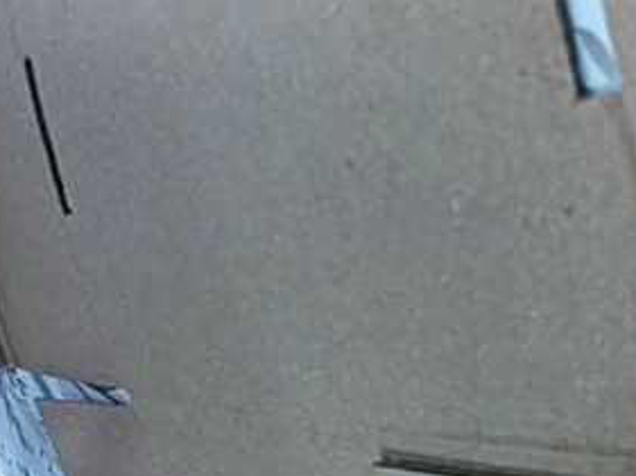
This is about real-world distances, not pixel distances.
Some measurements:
The segment joining the spot at (607, 187) and the spot at (569, 289) has a length of 1.1 centimetres.
Checking the spot at (44, 282) against the spot at (494, 338), the farther from the camera turns out to be the spot at (44, 282).
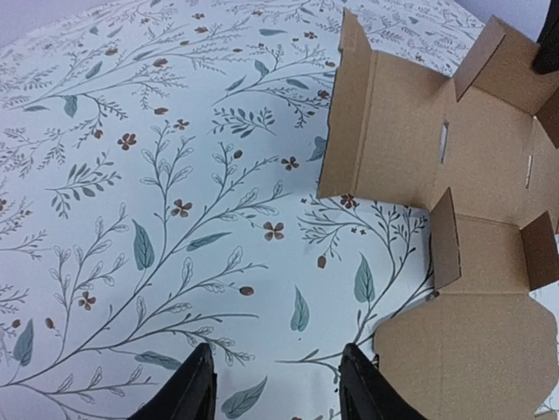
The segment joining the spot at (463, 183) and the spot at (109, 302) has a length of 25.6 centimetres.
Checking the spot at (257, 68) against the spot at (109, 302), the farther from the camera turns out to be the spot at (257, 68).
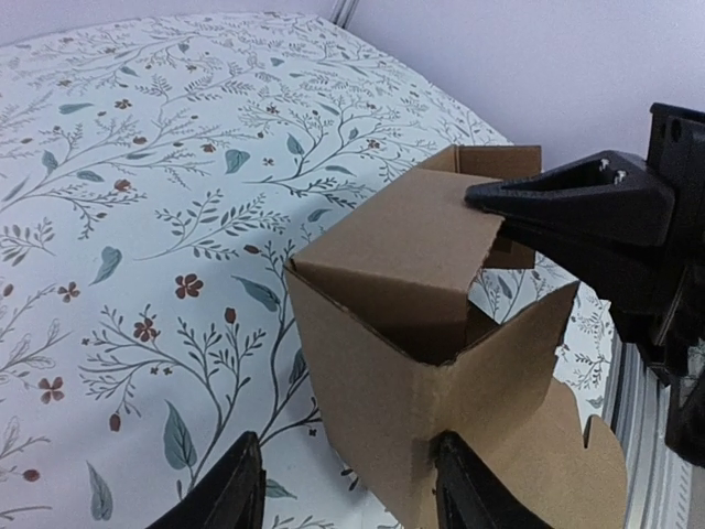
The segment joining the spot at (361, 283) and the spot at (611, 269) has a length of 8.7 centimetres.
Checking the spot at (264, 114) against the spot at (629, 82), the farther from the camera turns out to be the spot at (629, 82).
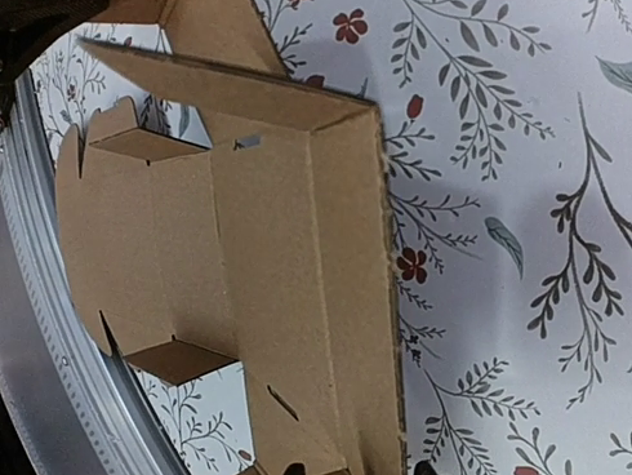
The segment joining the spot at (507, 445) and the spot at (570, 376) has a length of 4.2 centimetres.
Checking the spot at (453, 465) against the spot at (570, 376), the farther from the camera turns out to be the spot at (453, 465).
